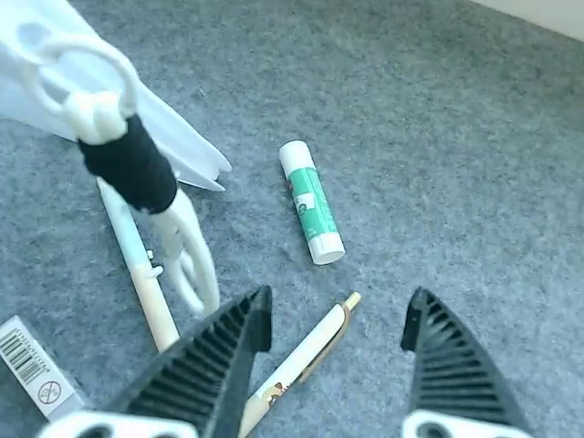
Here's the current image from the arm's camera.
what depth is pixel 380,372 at roughly 23.0 centimetres
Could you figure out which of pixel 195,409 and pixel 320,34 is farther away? pixel 320,34
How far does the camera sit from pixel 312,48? roughly 34.9 centimetres
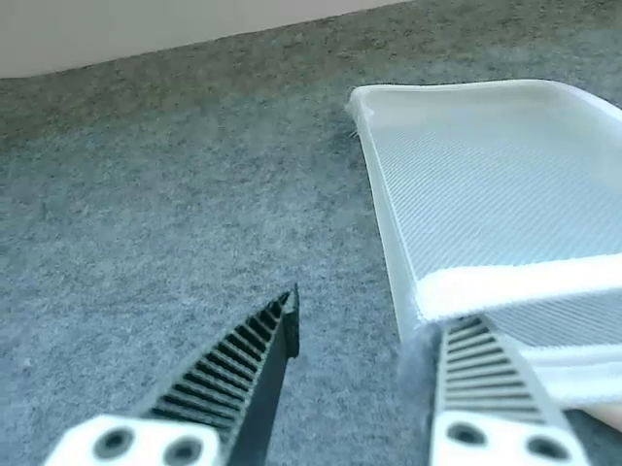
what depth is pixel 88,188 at roughly 32.5 centimetres
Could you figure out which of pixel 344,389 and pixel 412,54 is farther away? pixel 412,54
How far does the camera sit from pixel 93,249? roughly 28.1 centimetres
